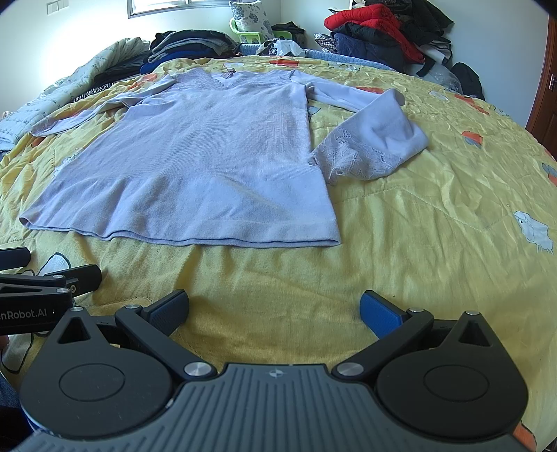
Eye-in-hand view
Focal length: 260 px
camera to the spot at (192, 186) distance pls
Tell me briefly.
About 213 millimetres from the camera.

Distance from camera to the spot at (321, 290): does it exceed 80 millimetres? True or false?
True.

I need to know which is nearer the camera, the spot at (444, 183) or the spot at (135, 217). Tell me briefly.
Closer: the spot at (135, 217)

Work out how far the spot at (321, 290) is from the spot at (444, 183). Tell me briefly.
~187 millimetres

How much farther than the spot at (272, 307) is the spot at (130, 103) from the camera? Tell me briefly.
Close to 229 millimetres.

